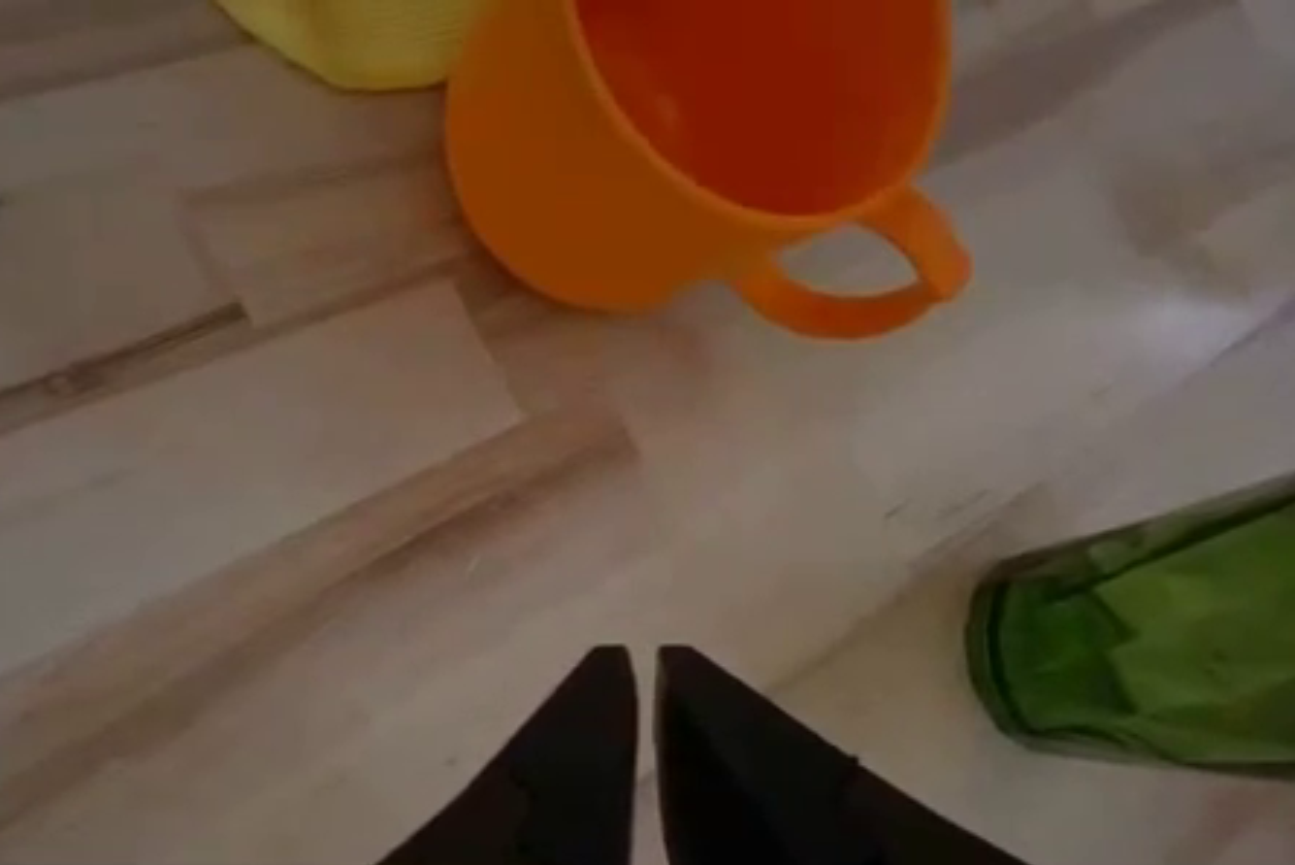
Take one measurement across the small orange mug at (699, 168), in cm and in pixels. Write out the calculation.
Physical span ≈ 10.5 cm
Endpoints: (452, 168), (915, 168)
Span in the image = 915 - 452 = 463 px
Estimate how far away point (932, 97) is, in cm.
18.8
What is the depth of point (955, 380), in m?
0.306
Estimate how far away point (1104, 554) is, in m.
0.253
